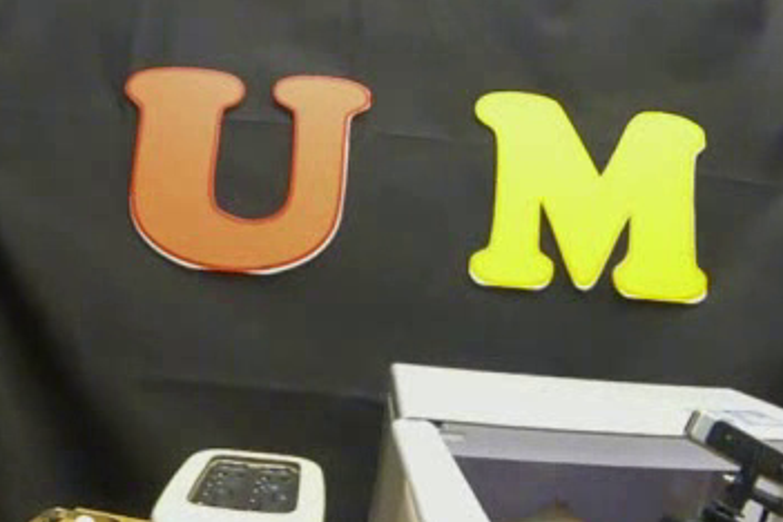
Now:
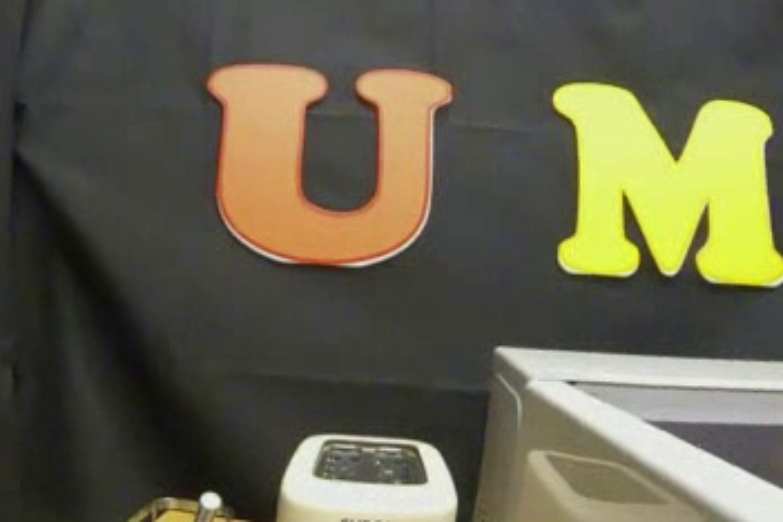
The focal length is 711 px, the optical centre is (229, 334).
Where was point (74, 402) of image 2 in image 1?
out of view
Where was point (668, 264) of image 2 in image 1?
[583, 278]
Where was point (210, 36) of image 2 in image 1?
[132, 38]
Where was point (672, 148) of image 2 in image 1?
[597, 160]
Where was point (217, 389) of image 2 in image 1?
[124, 394]
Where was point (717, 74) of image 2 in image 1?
[650, 85]
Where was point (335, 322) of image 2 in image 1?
[242, 330]
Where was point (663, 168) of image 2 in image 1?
[586, 180]
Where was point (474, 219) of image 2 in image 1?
[385, 229]
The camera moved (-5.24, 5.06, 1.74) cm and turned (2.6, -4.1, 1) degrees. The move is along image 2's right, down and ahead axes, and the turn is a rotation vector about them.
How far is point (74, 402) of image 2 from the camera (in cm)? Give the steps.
In image 1: out of view, so can't triangulate
Estimated depth: about 94.9 cm
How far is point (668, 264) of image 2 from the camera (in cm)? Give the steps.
In image 1: (583, 278)
Lens distortion: too large to triangulate
Estimated depth: about 81.8 cm
